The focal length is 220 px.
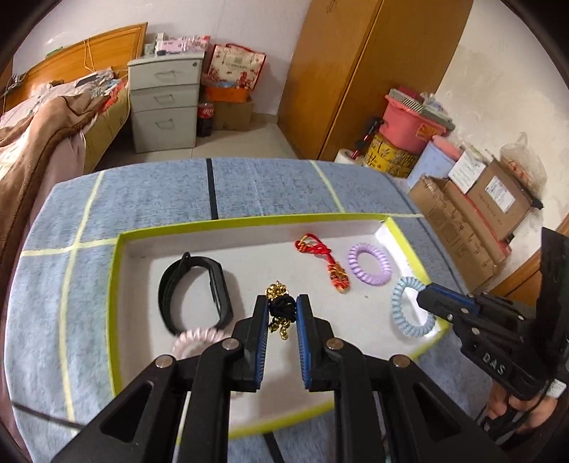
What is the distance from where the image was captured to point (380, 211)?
0.292 metres

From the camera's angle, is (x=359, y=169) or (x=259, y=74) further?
(x=259, y=74)

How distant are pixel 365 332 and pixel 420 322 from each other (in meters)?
0.076

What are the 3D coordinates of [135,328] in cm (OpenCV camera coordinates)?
(-10.9, 6.3, 12.9)

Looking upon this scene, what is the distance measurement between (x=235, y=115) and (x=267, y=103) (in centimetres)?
35.0

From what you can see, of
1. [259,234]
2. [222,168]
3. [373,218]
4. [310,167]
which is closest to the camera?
[259,234]

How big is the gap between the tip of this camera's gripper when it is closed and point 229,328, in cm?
4.9

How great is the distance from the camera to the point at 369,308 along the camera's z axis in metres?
0.191

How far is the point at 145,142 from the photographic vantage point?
0.976 meters

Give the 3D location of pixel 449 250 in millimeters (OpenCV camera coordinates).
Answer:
(523, 16, 532)

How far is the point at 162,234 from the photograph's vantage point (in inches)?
6.18

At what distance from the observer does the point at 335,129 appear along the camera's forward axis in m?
0.914

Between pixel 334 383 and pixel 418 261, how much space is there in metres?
0.194

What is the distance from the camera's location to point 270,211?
23.5 cm

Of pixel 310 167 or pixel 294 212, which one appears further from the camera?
pixel 310 167

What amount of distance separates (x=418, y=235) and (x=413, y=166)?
2.920 ft

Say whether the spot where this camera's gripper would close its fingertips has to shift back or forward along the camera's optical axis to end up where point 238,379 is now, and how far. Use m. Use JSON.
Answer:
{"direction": "back", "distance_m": 0.070}

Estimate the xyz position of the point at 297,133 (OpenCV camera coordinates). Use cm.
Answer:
(9.9, -70.2, 124.2)

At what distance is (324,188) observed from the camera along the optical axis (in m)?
0.284

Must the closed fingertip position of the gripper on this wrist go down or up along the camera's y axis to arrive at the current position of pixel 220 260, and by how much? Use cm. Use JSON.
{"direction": "up", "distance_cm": 2.1}

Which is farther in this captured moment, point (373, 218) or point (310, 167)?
point (310, 167)

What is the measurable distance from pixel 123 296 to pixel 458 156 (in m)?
1.091

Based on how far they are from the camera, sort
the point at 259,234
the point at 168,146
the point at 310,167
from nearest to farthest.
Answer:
the point at 259,234 < the point at 310,167 < the point at 168,146

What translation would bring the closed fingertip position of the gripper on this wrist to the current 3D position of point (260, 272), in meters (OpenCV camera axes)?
(-0.018, -0.011, 0.056)

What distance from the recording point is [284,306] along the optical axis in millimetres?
114

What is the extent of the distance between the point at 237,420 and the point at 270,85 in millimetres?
1776

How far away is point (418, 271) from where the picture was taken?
201mm
